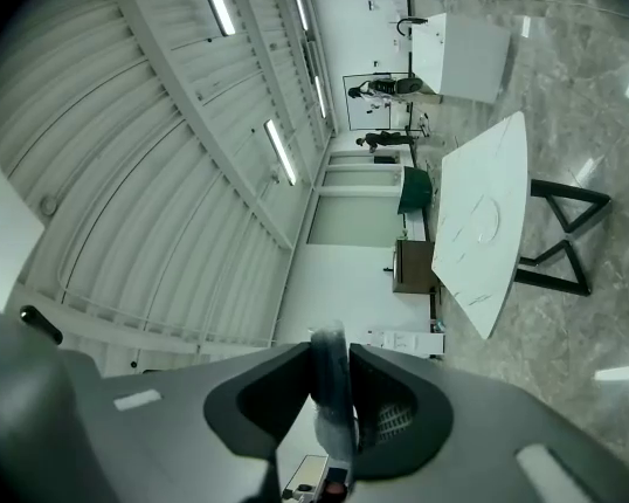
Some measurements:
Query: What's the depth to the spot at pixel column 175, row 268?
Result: I'd say 1604 millimeters.
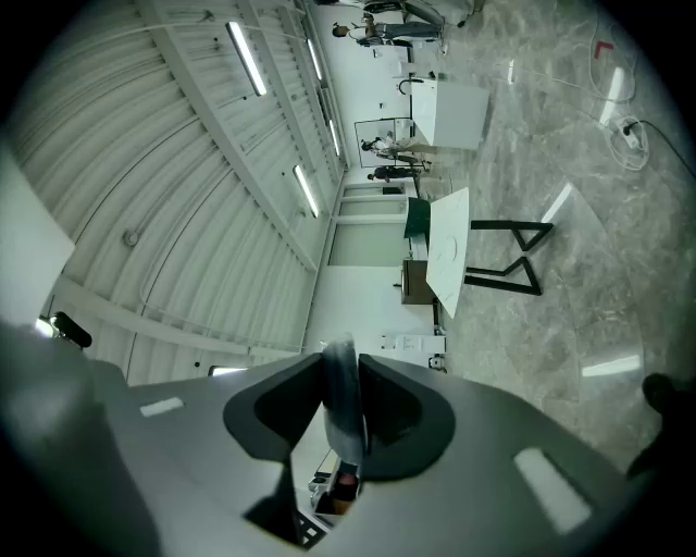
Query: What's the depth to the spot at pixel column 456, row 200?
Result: I'd say 804 millimeters.
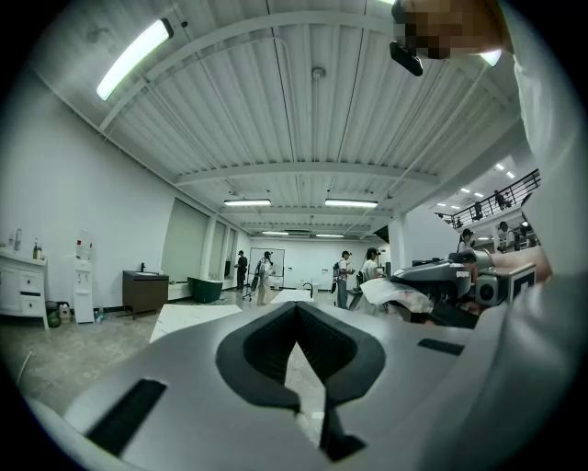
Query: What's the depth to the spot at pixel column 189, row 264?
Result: I'd say 3621 millimeters.
